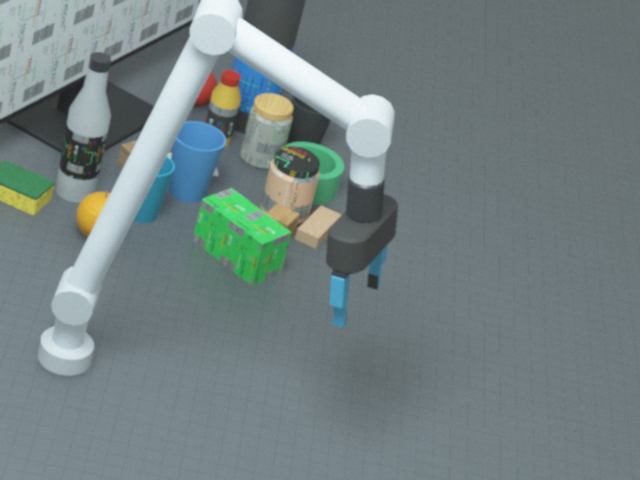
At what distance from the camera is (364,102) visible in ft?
7.615

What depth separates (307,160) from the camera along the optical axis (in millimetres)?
2915

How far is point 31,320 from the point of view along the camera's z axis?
261.6 cm

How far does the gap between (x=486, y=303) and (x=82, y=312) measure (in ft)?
2.254

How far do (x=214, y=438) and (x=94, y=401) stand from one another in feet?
0.531

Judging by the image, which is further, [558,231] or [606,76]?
[606,76]

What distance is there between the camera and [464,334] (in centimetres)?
281.6

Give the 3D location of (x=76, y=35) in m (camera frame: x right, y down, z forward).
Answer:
(-0.364, -0.306, 2.917)

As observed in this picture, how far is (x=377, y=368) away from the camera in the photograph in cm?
270.3

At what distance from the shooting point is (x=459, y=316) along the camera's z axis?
2850mm

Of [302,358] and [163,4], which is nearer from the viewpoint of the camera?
[302,358]

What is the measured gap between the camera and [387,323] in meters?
2.795

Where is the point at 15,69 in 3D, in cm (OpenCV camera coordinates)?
(-43.9, -24.6, 281.3)

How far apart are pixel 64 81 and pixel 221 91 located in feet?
0.812

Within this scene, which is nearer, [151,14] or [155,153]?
[155,153]

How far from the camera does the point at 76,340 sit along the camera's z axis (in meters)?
2.522

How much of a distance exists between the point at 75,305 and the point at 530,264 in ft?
2.722
